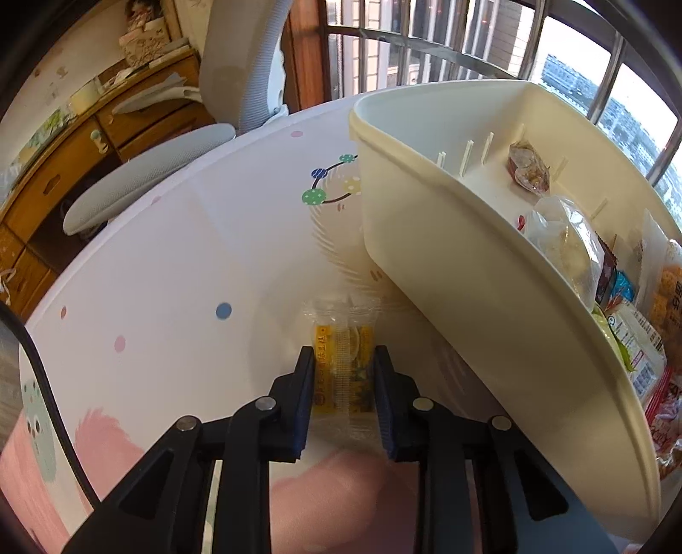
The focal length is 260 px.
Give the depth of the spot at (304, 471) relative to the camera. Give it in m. 0.105
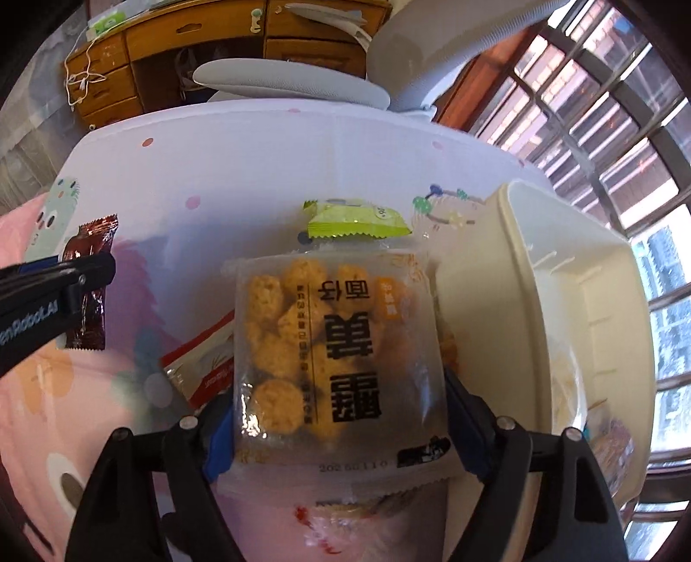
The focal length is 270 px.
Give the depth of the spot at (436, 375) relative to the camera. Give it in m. 0.092
